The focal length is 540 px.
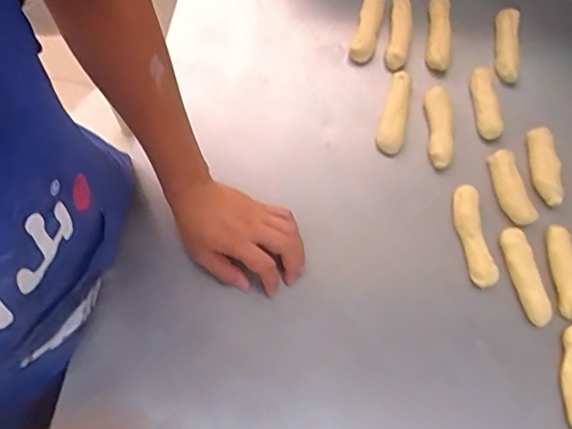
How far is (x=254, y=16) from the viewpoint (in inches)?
29.73

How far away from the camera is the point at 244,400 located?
0.58 m

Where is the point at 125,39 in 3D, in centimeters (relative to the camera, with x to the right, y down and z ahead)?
(-14.8, -16.1, 49.9)

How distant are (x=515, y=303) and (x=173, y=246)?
402 millimetres

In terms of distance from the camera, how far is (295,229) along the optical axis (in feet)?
2.00

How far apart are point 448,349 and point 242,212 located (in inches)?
10.88

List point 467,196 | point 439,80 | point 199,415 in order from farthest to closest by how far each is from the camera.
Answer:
1. point 439,80
2. point 467,196
3. point 199,415

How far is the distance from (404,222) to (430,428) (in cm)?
23.3

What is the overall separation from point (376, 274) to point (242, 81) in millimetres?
313

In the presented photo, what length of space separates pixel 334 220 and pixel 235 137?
175mm

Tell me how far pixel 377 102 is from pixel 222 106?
0.676ft

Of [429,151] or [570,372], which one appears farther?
[429,151]

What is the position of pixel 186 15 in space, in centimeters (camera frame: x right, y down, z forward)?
(-13.8, -27.6, 75.2)

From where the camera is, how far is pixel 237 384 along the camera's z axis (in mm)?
588

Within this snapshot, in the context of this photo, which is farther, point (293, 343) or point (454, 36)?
point (454, 36)

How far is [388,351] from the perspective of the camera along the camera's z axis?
0.61 metres

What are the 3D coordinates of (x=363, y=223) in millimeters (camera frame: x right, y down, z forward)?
(95, 11, 665)

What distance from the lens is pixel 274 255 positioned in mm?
593

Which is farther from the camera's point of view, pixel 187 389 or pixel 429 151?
pixel 429 151

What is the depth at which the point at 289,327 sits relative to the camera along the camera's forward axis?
0.62m

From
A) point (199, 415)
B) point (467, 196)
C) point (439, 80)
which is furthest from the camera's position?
point (439, 80)

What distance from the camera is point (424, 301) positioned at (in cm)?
62.8

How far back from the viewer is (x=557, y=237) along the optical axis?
2.060 feet
